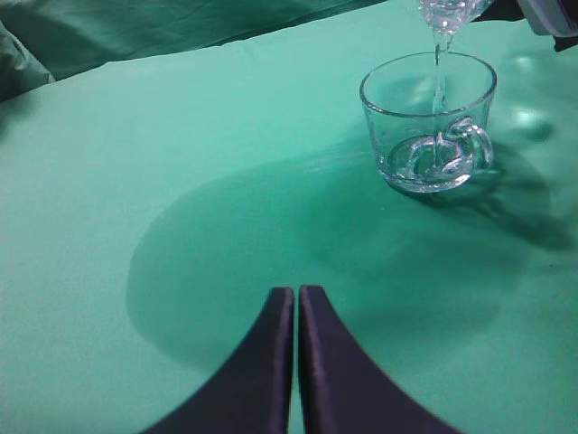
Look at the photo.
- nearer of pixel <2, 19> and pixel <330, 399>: pixel <330, 399>
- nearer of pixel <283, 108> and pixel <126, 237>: pixel <126, 237>
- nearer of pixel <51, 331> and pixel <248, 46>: pixel <51, 331>
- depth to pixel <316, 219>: 34 centimetres
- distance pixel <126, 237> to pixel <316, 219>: 16 centimetres
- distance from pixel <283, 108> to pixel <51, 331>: 30 centimetres
